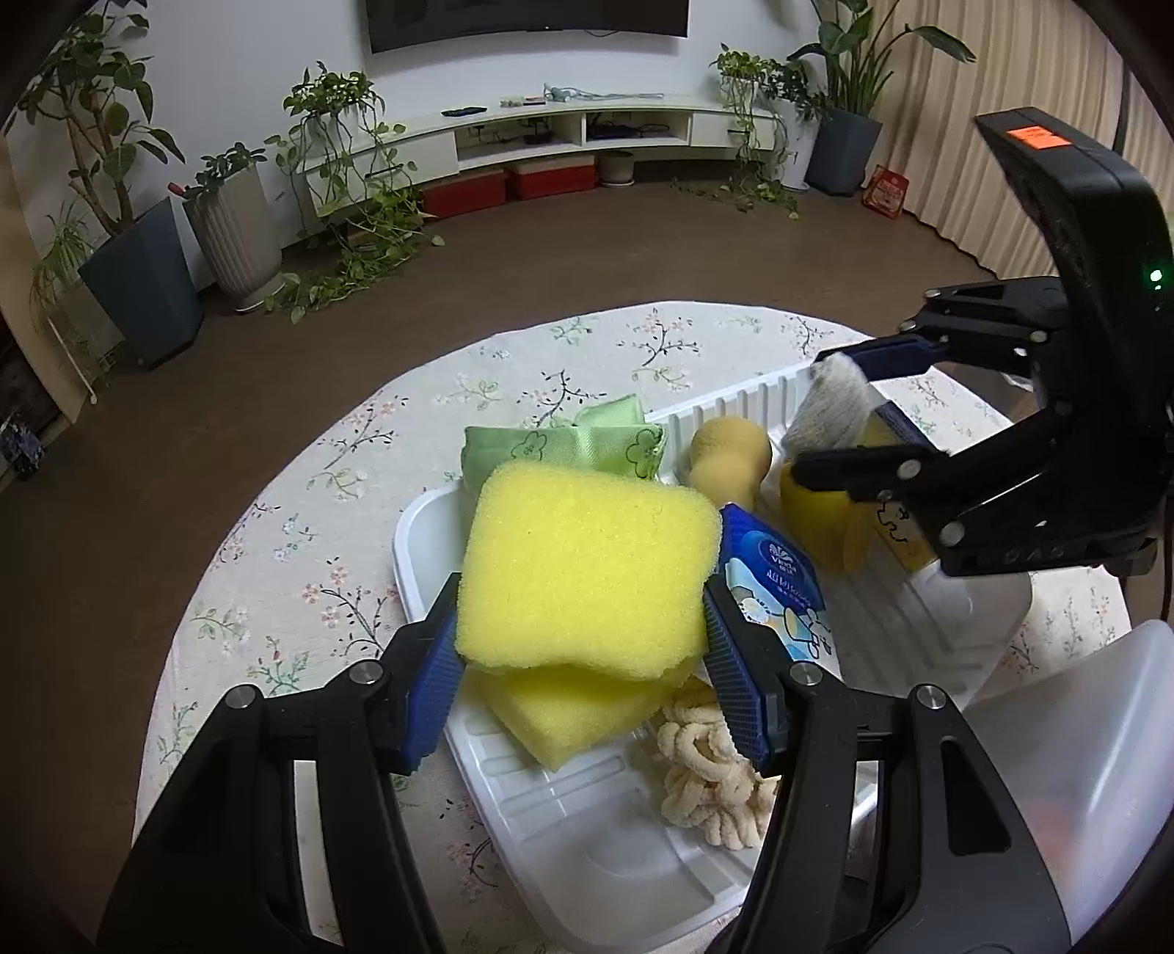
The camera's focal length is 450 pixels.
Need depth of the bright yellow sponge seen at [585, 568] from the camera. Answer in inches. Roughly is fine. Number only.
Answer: 4
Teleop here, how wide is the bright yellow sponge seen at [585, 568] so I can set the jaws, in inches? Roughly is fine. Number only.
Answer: 2
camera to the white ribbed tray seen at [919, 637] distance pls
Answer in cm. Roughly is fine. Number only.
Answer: 17
